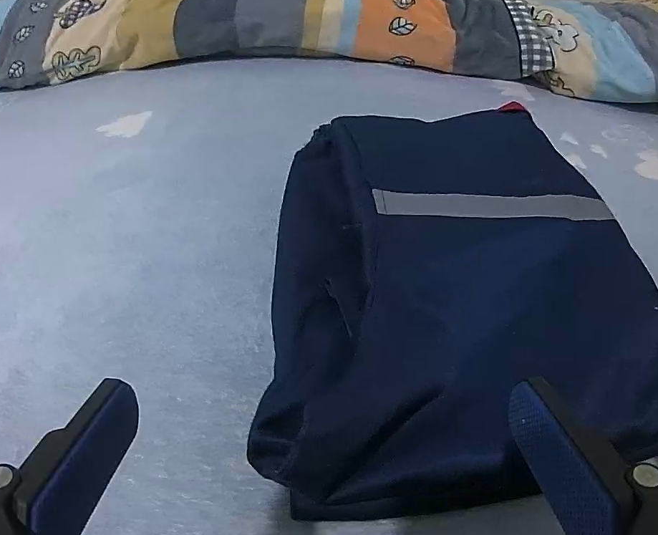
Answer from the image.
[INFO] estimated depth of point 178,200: 15 inches
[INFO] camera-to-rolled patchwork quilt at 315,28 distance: 24 inches
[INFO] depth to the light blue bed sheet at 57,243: 13 inches
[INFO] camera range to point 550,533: 7 inches
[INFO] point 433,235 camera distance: 10 inches
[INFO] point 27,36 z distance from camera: 23 inches
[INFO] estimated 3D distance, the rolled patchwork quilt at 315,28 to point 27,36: 21 inches
